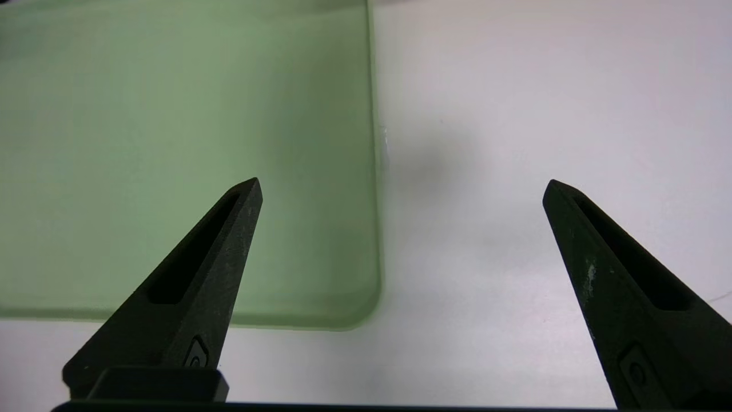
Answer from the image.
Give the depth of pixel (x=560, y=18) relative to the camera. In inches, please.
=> Around 9.3 in
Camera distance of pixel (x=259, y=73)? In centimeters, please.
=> Around 27.9 cm
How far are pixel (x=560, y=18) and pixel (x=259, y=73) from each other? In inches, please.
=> Around 8.3 in
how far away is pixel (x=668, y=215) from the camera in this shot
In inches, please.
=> Around 8.8 in
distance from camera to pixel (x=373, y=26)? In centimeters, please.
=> Around 26.2 cm
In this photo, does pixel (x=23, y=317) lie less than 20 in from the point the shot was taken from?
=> Yep
